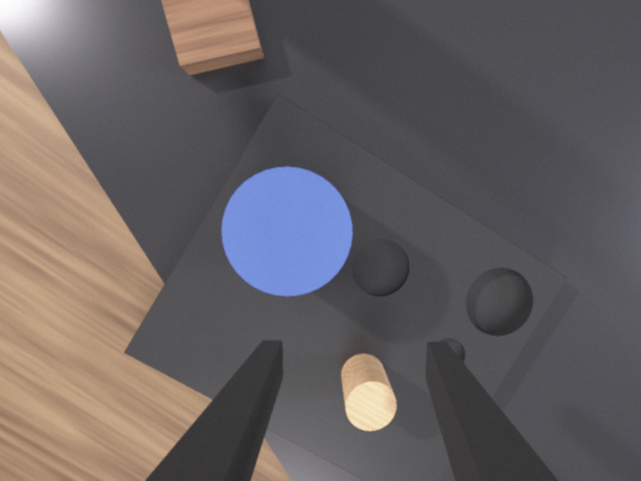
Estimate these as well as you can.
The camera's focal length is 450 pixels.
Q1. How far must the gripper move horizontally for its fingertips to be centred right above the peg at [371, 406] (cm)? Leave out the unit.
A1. 4.7

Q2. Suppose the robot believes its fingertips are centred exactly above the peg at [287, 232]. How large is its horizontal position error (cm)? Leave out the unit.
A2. 4.9

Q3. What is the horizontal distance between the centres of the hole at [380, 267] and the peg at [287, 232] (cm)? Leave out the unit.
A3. 5.4

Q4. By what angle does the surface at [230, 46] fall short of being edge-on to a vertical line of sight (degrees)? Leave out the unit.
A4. 90

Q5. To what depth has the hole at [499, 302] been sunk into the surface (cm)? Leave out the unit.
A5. 1.0

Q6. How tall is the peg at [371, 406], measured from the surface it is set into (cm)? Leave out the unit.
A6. 4.0

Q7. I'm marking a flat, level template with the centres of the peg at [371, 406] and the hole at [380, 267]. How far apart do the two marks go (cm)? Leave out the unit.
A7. 6.3

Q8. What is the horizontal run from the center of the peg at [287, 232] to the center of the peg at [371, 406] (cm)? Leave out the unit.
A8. 9.6

